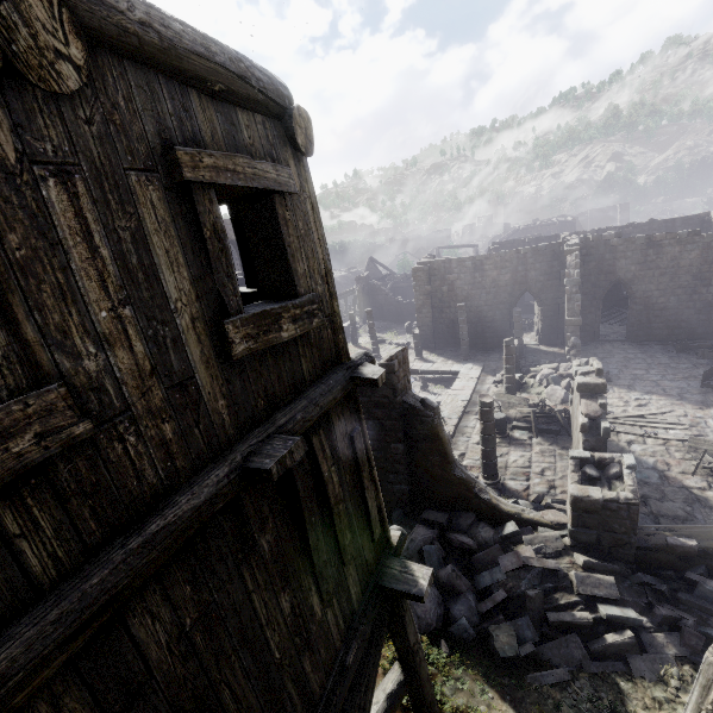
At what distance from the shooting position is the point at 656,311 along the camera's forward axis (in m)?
23.9

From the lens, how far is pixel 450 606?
349 inches

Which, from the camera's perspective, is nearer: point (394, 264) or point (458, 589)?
point (458, 589)

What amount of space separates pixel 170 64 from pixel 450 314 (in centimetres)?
2833

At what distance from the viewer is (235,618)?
2.65m

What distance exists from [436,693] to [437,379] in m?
18.8

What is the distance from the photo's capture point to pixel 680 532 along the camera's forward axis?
9137 mm

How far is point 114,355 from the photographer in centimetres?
205

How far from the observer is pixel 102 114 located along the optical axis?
81.0 inches

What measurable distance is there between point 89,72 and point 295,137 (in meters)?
1.85

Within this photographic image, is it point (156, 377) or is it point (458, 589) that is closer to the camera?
point (156, 377)

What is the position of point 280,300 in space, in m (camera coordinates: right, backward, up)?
(-0.71, -3.53, 0.52)

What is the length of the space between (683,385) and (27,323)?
24202 mm

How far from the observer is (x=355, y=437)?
14.5 feet

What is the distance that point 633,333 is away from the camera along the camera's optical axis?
24829 mm

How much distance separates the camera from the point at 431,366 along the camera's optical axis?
25.8 metres

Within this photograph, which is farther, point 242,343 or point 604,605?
point 604,605

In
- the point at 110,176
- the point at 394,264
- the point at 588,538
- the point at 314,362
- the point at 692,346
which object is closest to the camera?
the point at 110,176

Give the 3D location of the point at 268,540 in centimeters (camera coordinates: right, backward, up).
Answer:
(-71, -303, -148)

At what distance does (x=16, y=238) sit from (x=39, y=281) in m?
0.20

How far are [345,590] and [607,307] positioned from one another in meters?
36.9

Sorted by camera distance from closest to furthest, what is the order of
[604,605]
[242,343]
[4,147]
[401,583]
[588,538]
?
[4,147] → [242,343] → [401,583] → [604,605] → [588,538]

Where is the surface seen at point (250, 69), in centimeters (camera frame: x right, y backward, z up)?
(-86, -309, 231)
